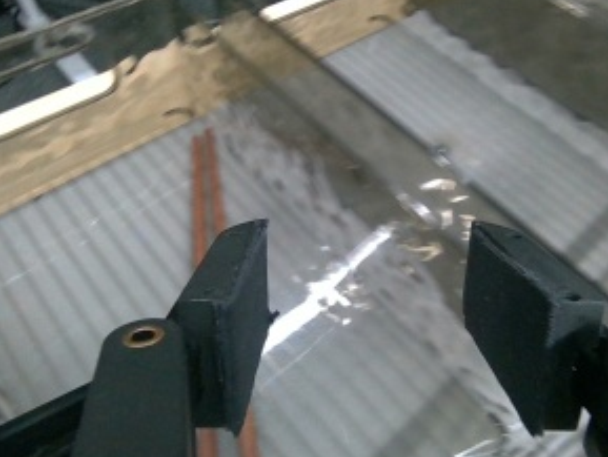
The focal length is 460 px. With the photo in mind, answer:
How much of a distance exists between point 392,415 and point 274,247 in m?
0.098

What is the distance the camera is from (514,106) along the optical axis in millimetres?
305

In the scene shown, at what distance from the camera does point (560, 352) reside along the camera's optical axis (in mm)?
69

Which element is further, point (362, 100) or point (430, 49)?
point (430, 49)

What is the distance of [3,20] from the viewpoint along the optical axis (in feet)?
4.339

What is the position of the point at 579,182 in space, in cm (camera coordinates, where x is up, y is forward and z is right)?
(2.9, 27.1, 17.0)

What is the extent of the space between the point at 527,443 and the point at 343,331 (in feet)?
0.301

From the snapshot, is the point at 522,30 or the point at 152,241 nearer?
the point at 152,241

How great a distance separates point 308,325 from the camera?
21.4 centimetres

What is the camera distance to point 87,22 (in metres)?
0.216

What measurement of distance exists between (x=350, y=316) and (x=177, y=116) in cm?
16.3

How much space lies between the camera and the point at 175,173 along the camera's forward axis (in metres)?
0.258

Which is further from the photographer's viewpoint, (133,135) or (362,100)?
(133,135)

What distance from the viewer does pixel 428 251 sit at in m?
0.177

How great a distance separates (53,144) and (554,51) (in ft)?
0.969

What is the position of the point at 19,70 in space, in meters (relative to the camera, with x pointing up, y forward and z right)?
(0.071, 0.210, -0.128)

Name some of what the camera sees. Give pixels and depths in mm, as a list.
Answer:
- brown chopsticks (203, 199): 248 mm

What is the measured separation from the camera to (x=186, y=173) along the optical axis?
25.8 centimetres
